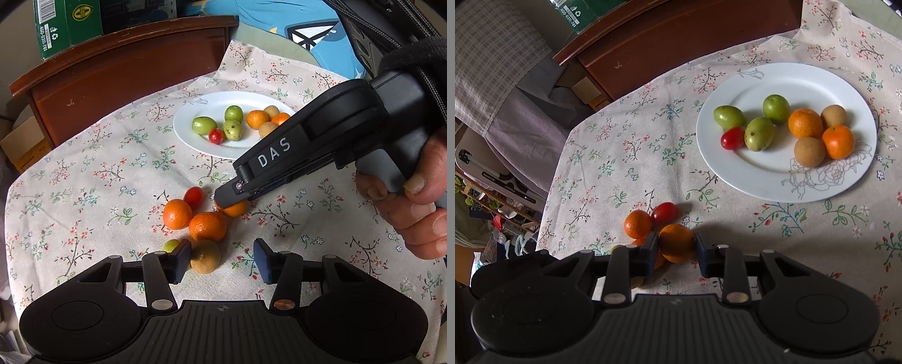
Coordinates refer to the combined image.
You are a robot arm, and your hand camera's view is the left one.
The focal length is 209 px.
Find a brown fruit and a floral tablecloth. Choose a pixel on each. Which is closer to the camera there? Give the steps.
Brown fruit: pixel (205, 256), depth ≈ 16.3 cm
Floral tablecloth: pixel (111, 173), depth ≈ 25.7 cm
Comparison: 16.3 < 25.7
Closer to the camera: brown fruit
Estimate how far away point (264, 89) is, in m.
0.418
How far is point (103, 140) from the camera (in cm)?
30.7
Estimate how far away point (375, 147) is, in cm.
9.6
